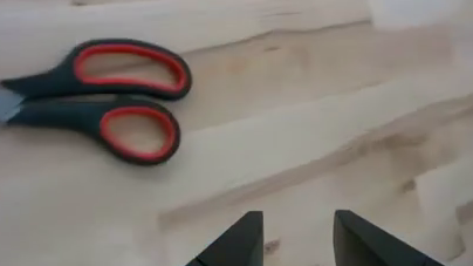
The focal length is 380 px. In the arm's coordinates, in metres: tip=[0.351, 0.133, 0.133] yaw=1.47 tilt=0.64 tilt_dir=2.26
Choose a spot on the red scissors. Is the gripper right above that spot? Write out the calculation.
Red scissors: pixel (12, 102)
Going straight down, the gripper lands at: (173, 205)
Offset right in the image ≈ -0.091 m
Offset up in the image ≈ 0.057 m
Image right, in the arm's axes = (cos(yaw), sin(yaw)) = (cos(1.47), sin(1.47)) = (0.101, 0.995)
Image up, in the arm's axes = (-sin(yaw), cos(yaw)) = (-0.995, 0.101)
Move = offset right × image right + offset up × image up = -0.091 × (0.101, 0.995) + 0.057 × (-0.995, 0.101) = (-0.066, -0.085) m
New position = tip + move = (0.351, 0.133) + (-0.066, -0.085) = (0.285, 0.048) m
Length of the move = √((-0.066)² + (-0.085)²) = 0.108 m
Lined up (within 0.02 m)? 0.108 ≥ 0.02, so no
